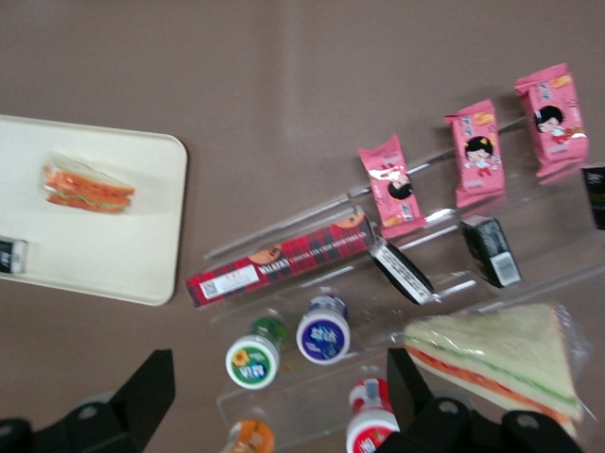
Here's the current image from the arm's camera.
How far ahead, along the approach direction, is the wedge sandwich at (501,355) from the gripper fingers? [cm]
Approx. 14.0 cm.
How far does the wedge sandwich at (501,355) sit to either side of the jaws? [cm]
Right 17.2 cm.
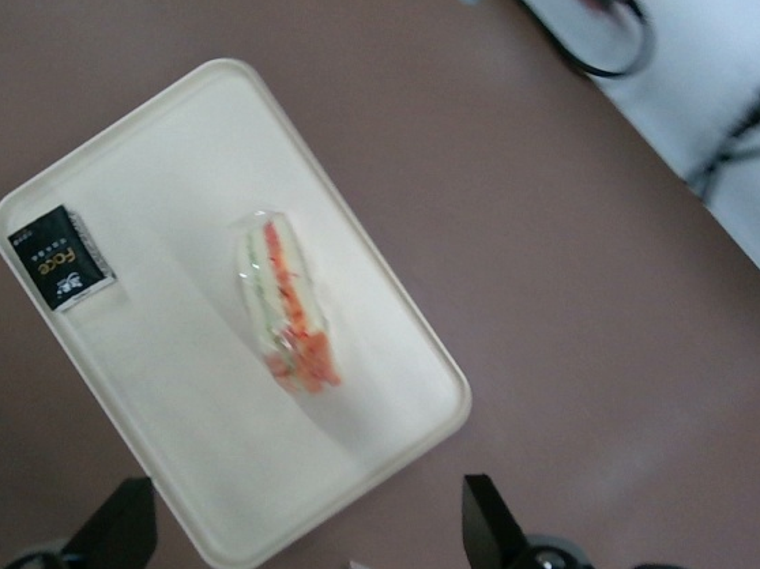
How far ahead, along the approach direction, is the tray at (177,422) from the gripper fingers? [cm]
Approx. 28.2 cm.
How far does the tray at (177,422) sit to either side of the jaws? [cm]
Left 13.6 cm.
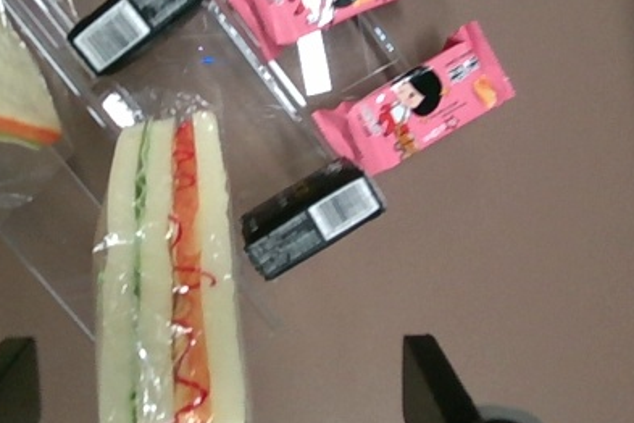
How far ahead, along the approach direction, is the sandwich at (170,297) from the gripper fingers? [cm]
Approx. 7.8 cm.
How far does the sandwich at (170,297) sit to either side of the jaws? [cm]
Left 2.7 cm.
